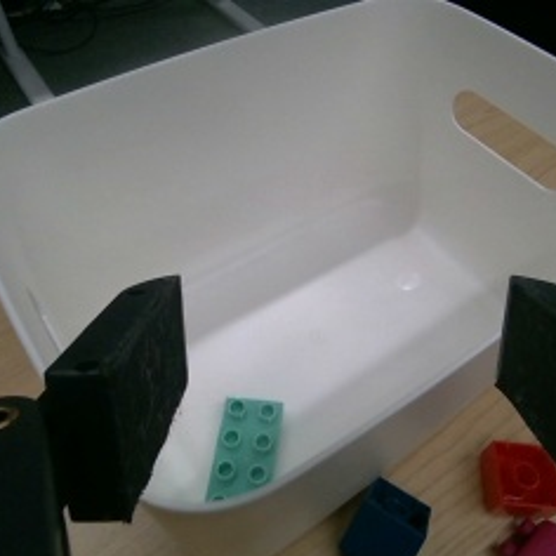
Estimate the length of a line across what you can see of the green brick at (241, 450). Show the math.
Physical span ≈ 3.0 cm
Edge pixels: (217, 446), (275, 457)
Apparent span = √((275 − 217)² + (457 − 446)²) = 59 px
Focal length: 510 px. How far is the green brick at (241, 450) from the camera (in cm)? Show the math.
Depth = focal length × physical span / apparent span = 510 × 3.0 / 59 = 25.9 cm
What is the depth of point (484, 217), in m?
0.321
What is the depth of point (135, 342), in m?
0.076
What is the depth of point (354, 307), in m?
0.328
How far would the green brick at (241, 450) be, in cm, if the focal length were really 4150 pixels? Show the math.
Depth = focal length × physical span / apparent span = 4150 × 3.0 / 59 = 211.0 cm
